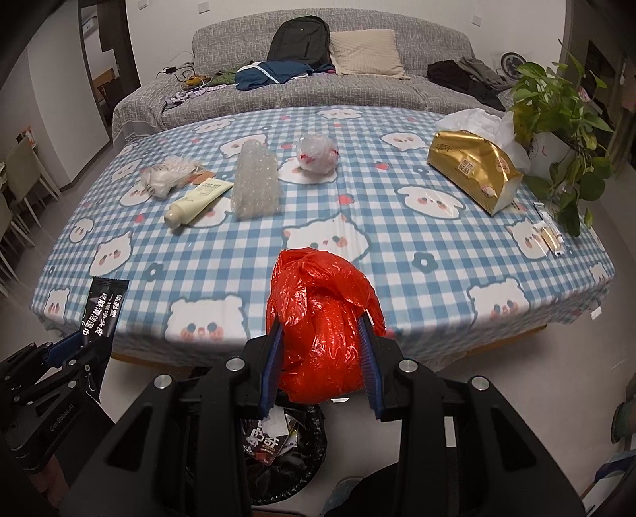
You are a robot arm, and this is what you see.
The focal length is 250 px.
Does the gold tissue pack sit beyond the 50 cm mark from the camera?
No
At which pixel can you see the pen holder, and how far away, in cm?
Not in frame
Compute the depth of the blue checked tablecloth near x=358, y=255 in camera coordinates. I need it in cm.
27.5 cm
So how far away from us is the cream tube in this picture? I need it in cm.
30.6 cm
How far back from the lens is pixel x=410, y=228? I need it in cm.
30.1 cm
